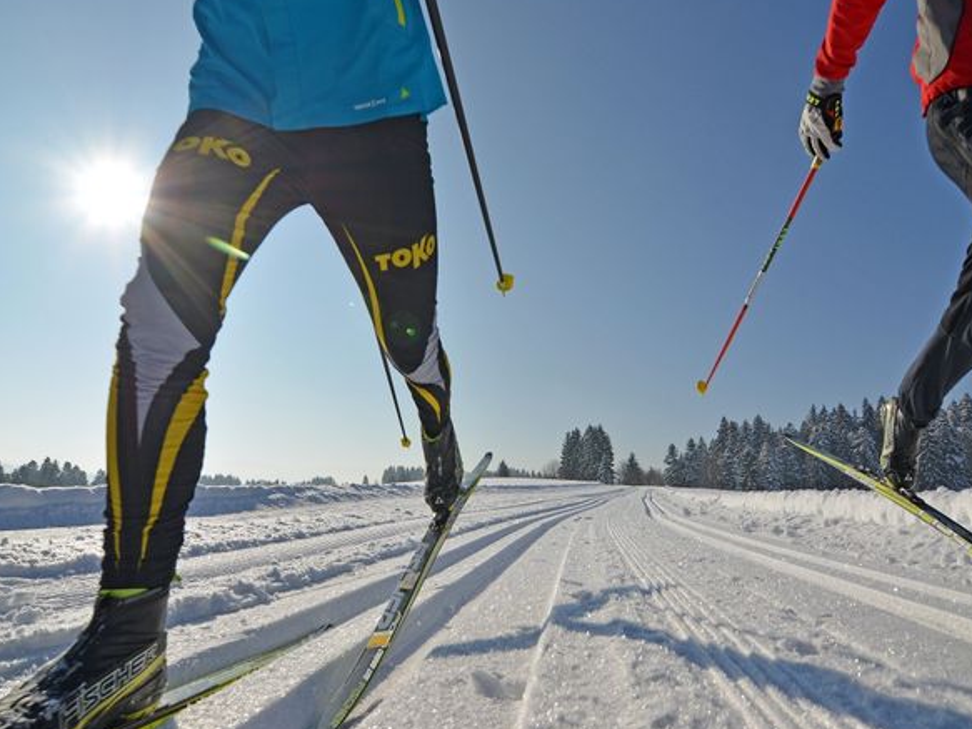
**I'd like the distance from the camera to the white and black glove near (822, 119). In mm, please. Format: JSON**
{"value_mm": 1480}

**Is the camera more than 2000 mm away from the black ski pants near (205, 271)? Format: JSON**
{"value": false}

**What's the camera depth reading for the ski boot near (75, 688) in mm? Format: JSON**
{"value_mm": 772}

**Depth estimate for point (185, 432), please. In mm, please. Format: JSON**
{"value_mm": 973}

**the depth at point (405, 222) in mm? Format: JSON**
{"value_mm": 1215}

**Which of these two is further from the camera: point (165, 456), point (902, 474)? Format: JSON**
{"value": "point (902, 474)"}

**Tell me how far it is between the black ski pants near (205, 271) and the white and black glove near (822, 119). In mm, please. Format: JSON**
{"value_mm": 1332}

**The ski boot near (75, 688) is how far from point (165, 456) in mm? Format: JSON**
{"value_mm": 300}

